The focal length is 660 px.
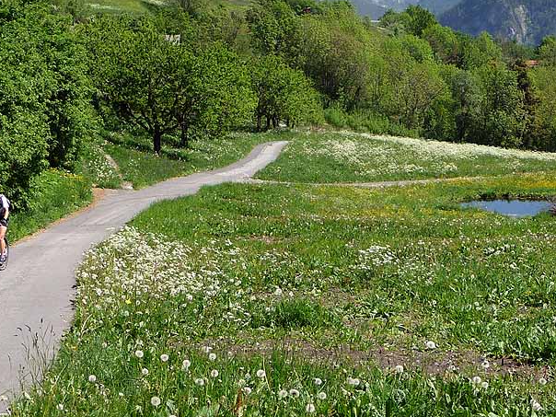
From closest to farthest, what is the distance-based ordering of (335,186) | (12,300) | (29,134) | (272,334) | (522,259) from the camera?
(272,334), (12,300), (522,259), (29,134), (335,186)

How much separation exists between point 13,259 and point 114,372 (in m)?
13.2

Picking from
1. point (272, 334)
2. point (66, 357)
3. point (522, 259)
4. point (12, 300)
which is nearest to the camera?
point (66, 357)

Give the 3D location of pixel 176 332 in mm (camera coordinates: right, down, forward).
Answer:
(-1802, 2189, 12166)

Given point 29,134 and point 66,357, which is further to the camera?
point 29,134

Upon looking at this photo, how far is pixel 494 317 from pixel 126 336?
6737mm

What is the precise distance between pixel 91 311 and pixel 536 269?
11.4 metres

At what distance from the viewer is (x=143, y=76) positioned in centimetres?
5371

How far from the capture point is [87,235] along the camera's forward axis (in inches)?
990

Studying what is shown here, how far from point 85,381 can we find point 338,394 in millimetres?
3119

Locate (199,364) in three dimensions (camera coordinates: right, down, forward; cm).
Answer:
(-105, 207, 920)

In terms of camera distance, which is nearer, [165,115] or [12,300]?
[12,300]

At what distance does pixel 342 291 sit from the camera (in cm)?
1680

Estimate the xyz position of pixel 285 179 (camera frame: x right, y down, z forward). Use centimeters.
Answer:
(64, -237, 5234)

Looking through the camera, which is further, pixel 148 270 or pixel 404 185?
pixel 404 185

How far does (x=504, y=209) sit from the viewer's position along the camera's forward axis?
41.3 meters

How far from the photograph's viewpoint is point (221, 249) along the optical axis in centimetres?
2286

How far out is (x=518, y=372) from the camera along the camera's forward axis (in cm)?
963

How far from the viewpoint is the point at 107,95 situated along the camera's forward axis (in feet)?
182

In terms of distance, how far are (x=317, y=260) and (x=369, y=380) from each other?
1201cm

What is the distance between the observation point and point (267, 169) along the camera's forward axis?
180ft

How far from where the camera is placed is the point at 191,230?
2661 centimetres

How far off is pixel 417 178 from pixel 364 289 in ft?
140
